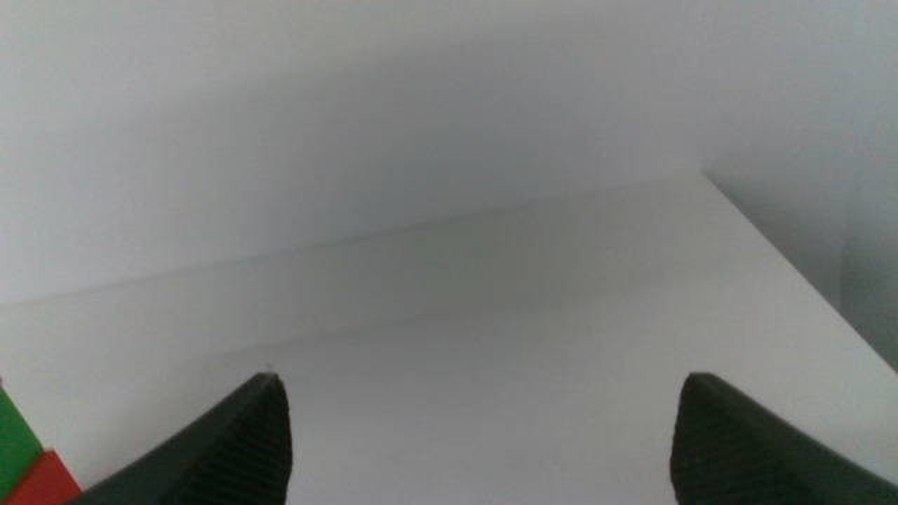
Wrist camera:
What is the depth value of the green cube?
33.0cm

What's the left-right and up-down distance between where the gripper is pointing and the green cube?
23.0cm left; 13.7cm down

